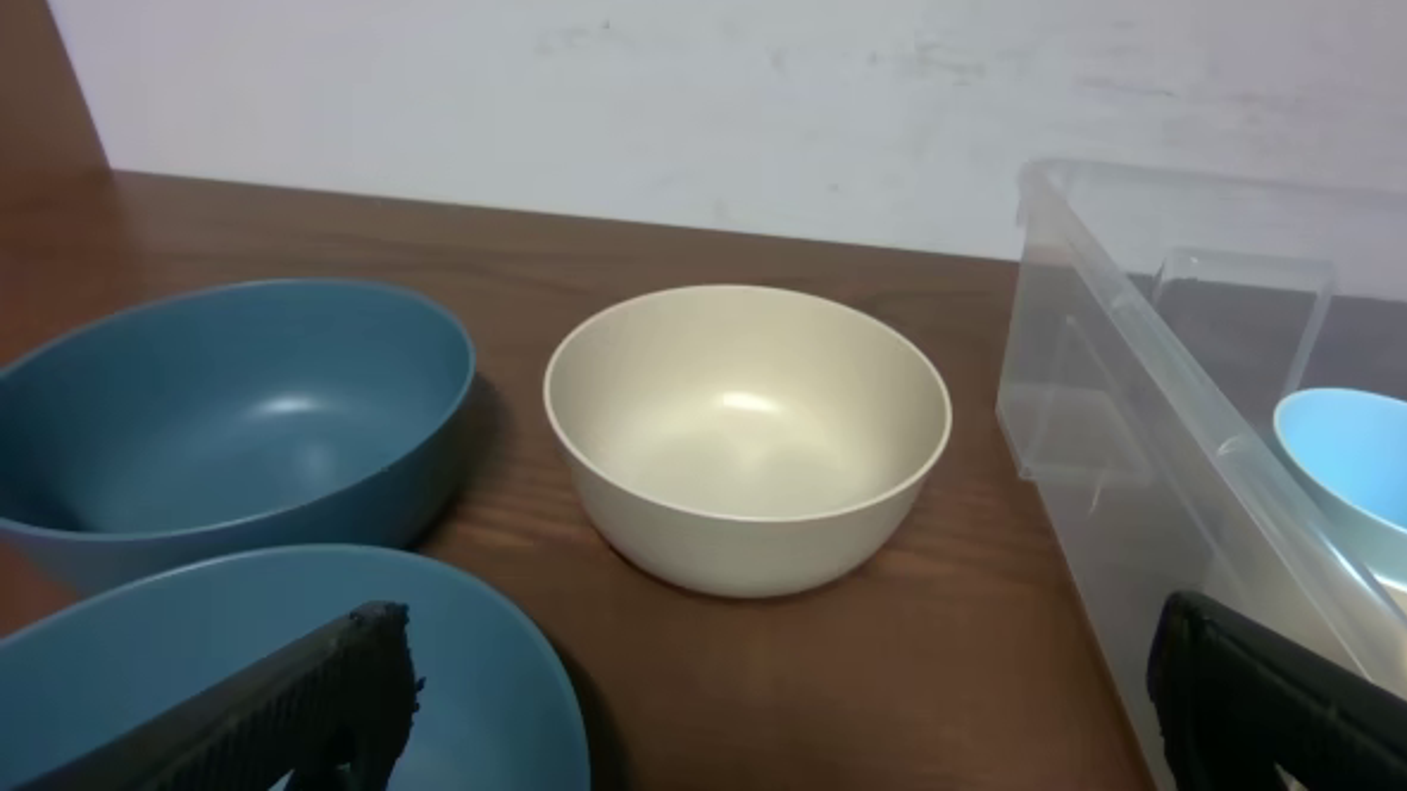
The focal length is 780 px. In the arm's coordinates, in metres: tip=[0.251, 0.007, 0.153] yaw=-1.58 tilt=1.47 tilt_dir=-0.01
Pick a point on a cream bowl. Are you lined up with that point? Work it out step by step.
Cream bowl: pixel (748, 408)
Going straight down, the gripper lands: below the image
Gap right in the image ≈ 0.006 m
Gap up in the image ≈ 0.256 m
Image right, in the arm's axes = (cos(yaw), sin(yaw)) = (cos(-1.58), sin(-1.58)) = (-0.009, -1.000)
Image up, in the arm's axes = (-sin(yaw), cos(yaw)) = (1.000, -0.009)
Move = gap right · image right + gap up · image up = 0.006 · (-0.009, -1.000) + 0.256 · (1.000, -0.009) = (0.256, -0.008) m
Goal = tip + move = (0.251, 0.007) + (0.256, -0.008) = (0.507, -0.001) m
Length of the move = √(0.256² + (-0.008)²) = 0.256 m
Lined up (within 0.02 m)? 0.256 ≥ 0.02, so no
